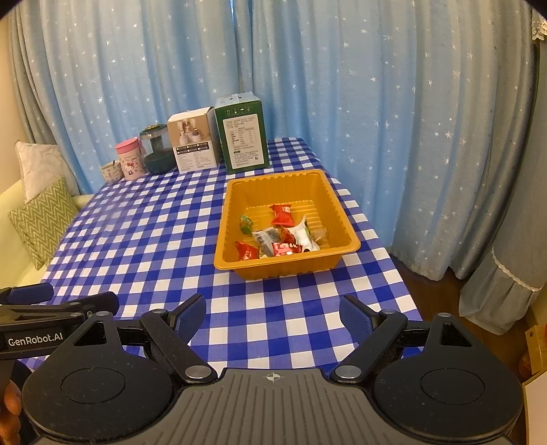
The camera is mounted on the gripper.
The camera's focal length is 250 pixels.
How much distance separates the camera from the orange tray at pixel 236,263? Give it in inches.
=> About 14.1 in.
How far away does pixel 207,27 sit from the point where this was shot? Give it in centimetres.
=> I'd say 64.1 cm.
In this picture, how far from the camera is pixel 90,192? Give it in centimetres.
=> Depth: 130.6 cm.
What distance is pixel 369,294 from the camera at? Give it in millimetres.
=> About 362 mm.
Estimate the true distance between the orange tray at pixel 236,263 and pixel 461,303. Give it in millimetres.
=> About 1307 mm apart.
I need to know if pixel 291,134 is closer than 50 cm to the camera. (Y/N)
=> N
